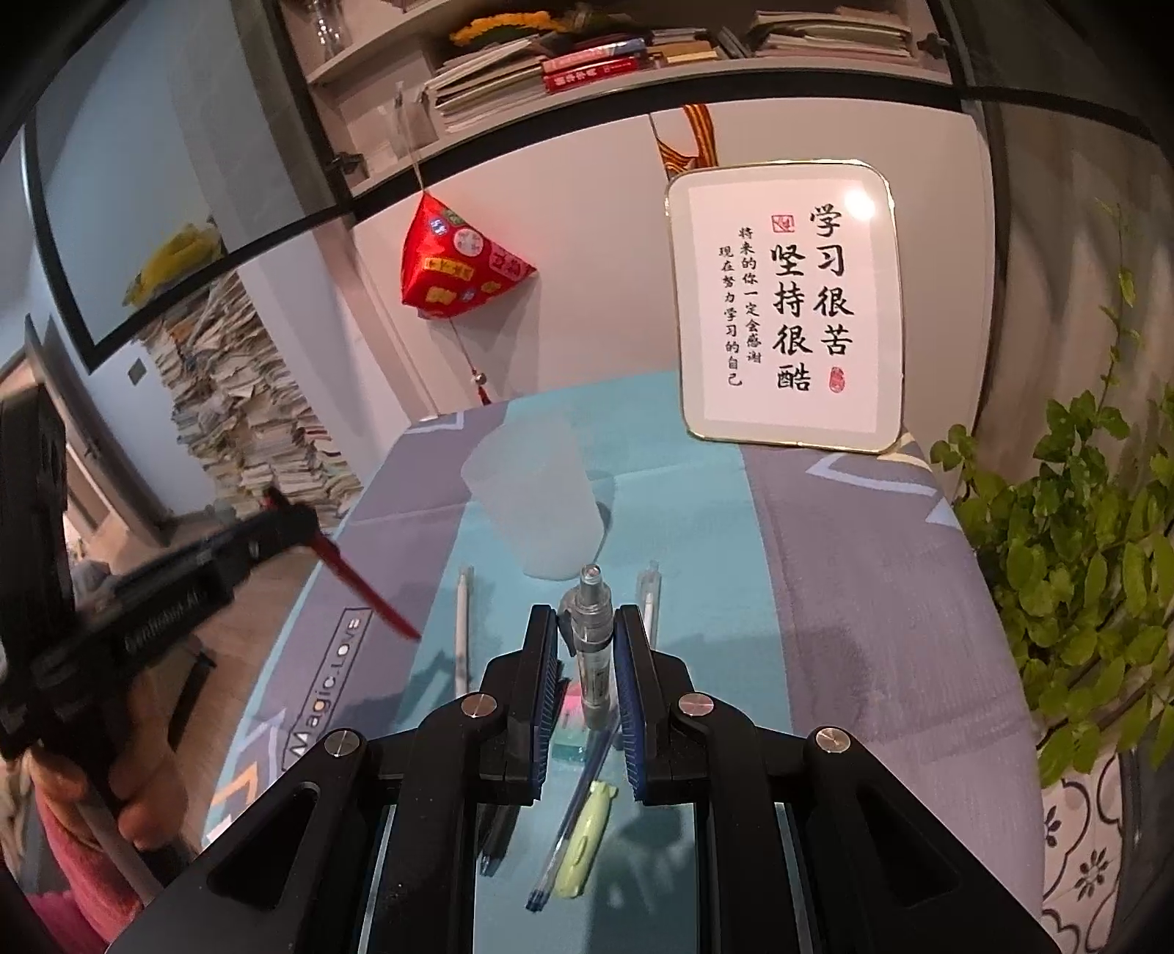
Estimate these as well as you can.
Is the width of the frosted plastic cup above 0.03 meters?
yes

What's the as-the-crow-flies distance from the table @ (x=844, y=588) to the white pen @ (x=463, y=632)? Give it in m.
It's about 0.256 meters.

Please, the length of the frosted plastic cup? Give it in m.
0.115 meters end to end.

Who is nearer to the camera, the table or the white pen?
The table, by the look of it.

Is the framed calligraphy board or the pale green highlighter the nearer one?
The pale green highlighter is in front.

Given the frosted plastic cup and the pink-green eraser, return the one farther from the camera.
I'd go with the frosted plastic cup.

